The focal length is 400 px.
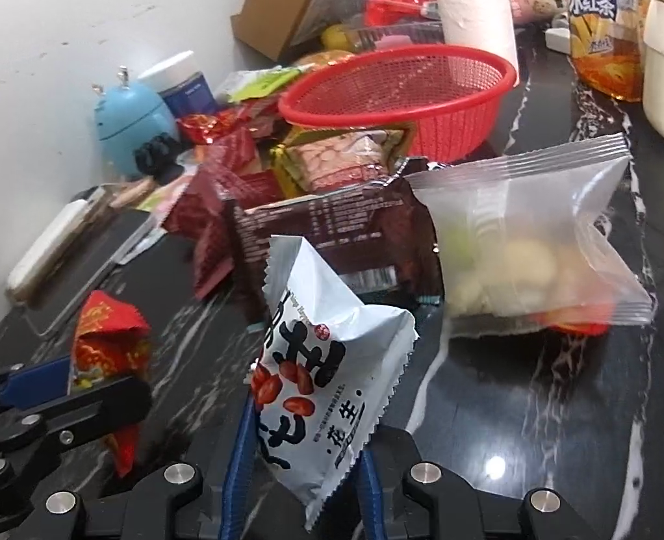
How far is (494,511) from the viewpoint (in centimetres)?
6.8

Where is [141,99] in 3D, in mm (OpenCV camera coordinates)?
(-194, -181, 356)

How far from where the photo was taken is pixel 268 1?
1.569ft

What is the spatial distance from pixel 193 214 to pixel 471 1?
312 millimetres

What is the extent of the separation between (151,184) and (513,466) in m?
0.383

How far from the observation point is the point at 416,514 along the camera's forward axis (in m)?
0.069

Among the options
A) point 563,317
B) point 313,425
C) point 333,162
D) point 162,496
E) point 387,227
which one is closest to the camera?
point 162,496

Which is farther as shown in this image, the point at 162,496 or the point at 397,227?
the point at 397,227

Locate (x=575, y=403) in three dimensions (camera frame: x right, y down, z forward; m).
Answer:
(0.099, 0.052, 0.133)

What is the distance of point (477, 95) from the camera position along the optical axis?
8.24 inches

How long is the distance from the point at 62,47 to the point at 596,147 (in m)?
0.493

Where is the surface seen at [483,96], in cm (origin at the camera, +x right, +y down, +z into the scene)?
(9.0, -10.3, 20.9)

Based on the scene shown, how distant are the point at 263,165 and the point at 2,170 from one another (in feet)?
0.916

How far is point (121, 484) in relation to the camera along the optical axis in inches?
6.11

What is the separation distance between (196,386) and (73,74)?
15.60 inches

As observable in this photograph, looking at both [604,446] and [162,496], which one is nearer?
[162,496]

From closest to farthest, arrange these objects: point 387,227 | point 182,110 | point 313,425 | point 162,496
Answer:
1. point 162,496
2. point 313,425
3. point 387,227
4. point 182,110

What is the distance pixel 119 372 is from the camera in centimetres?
13.0

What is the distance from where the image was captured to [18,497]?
2.78 inches

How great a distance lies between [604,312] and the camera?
0.119 meters

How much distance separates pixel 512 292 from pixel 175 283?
0.210 meters

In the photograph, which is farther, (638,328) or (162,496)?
(638,328)

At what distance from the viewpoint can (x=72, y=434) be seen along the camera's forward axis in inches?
4.06
